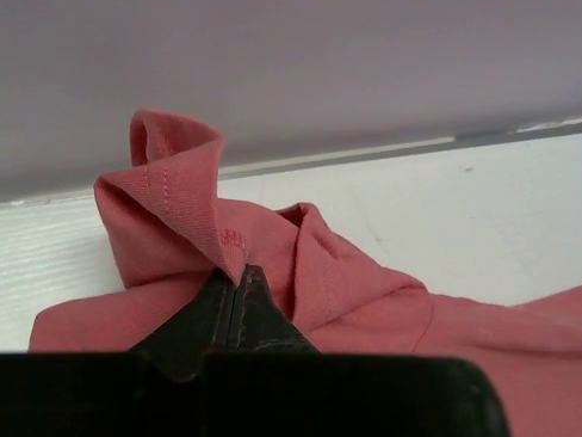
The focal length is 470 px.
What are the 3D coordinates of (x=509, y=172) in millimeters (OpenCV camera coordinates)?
(204, -43, 451)

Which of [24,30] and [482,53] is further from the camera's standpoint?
[482,53]

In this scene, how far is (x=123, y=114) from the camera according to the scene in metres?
0.245

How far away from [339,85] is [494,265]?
0.200 meters

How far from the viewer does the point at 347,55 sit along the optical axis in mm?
276

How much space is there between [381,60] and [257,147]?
101mm

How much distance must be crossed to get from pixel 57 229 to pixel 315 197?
17.6 centimetres

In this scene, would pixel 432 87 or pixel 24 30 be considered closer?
pixel 24 30

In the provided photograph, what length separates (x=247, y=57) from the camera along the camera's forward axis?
0.244 meters

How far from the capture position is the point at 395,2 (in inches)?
9.83

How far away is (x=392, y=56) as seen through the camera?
296 millimetres

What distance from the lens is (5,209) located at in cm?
25.6

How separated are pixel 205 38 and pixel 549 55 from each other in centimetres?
29.3

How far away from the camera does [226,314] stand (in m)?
0.100

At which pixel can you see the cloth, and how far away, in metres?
(183, 213), 0.134 metres

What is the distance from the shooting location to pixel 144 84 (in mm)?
232

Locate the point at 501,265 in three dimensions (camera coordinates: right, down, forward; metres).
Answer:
(0.170, 0.038, 0.391)

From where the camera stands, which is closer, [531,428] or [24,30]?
[24,30]
